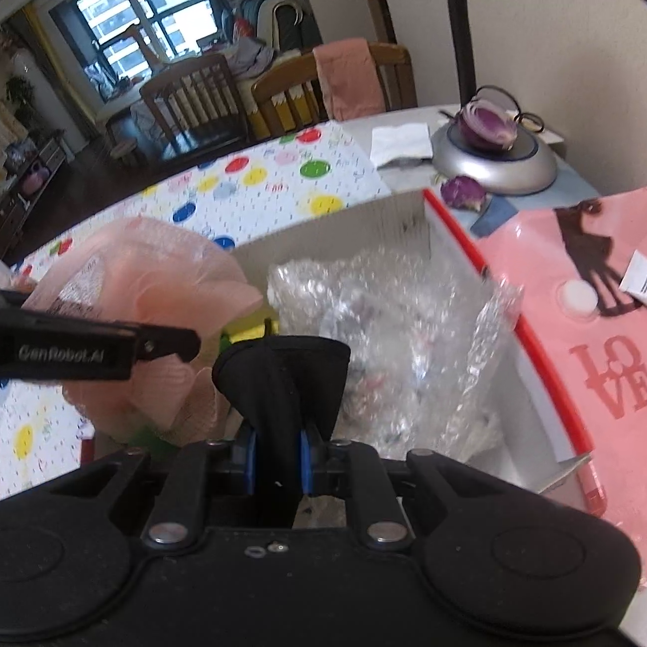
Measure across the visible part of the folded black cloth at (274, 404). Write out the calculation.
True size: about 6.5 cm
Endpoints: (256, 516), (286, 335)
Apparent size = sqrt((286 - 256)^2 + (516 - 335)^2) = 183 px
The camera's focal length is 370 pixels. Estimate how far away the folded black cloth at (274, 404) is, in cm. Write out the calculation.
Depth = focal length * true size / apparent size = 370 * 6.5 / 183 = 13.1 cm
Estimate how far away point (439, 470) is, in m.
0.081
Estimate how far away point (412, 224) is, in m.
0.270
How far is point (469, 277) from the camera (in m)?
0.215
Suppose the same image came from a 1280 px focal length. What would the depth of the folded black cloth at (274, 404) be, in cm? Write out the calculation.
Depth = focal length * true size / apparent size = 1280 * 6.5 / 183 = 45.5 cm
